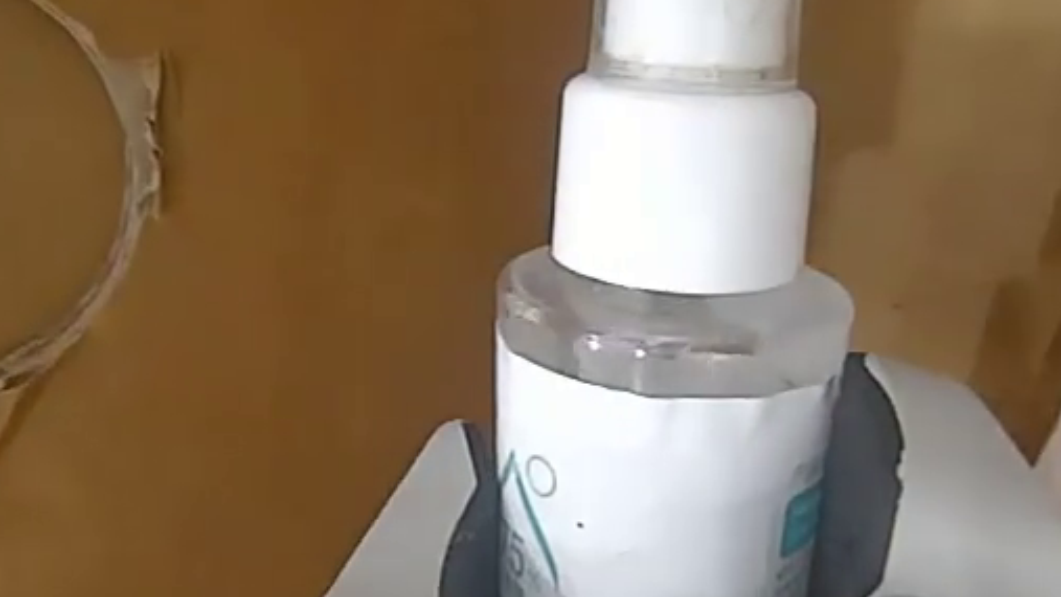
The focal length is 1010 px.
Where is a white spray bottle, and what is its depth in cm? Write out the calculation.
Location: (666, 350)
Edges: (499, 363), (838, 371)
Size in the image = √((838 - 499)² + (371 - 363)²) = 339 px
Physical size ≈ 3.5 cm
Depth = focal length × physical size / size in the image = 1010 × 3.5 / 339 = 10.4 cm
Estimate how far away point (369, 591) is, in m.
0.10
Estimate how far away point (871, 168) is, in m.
0.19
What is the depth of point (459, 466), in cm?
11.7
